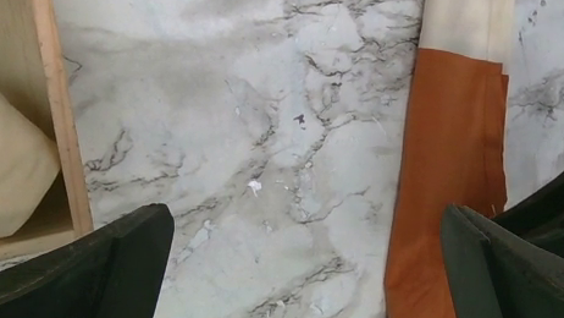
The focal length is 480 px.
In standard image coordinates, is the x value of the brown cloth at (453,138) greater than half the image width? Yes.
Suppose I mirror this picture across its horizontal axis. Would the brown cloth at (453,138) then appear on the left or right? Right.
